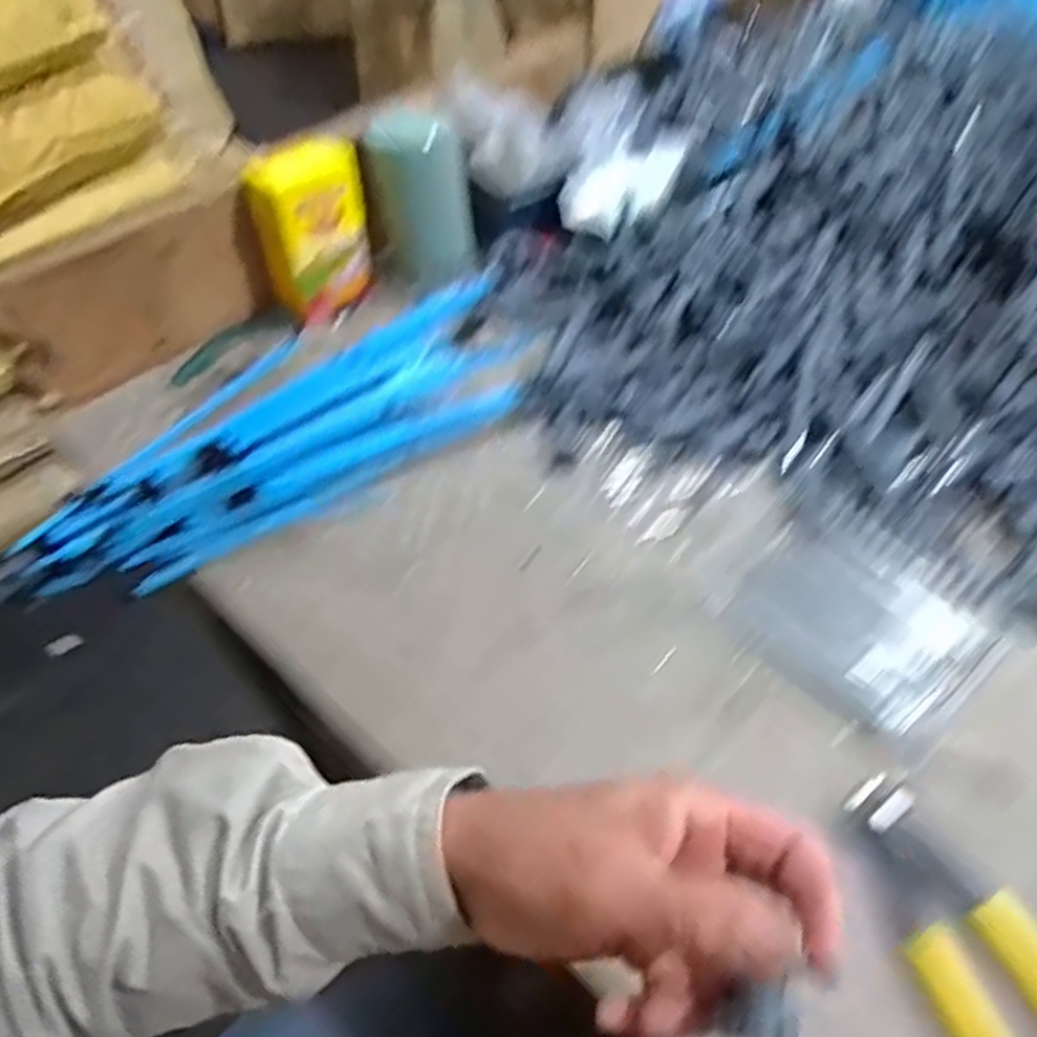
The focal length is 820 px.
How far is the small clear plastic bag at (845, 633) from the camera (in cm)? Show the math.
Opposite edges: (759, 560), (964, 703)
True size ≈ 13.4 cm
Apparent size = √((964 − 759)² + (703 − 560)²) = 250 px
Distance from the camera = focal length × true size / apparent size = 820 × 13.4 / 250 = 44.0 cm
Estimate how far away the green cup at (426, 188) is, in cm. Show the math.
Opposite edges: (400, 105), (437, 288)
True size ≈ 14.3 cm
Apparent size = √((437 − 400)² + (288 − 105)²) = 187 px
Distance from the camera = focal length × true size / apparent size = 820 × 14.3 / 187 = 62.7 cm
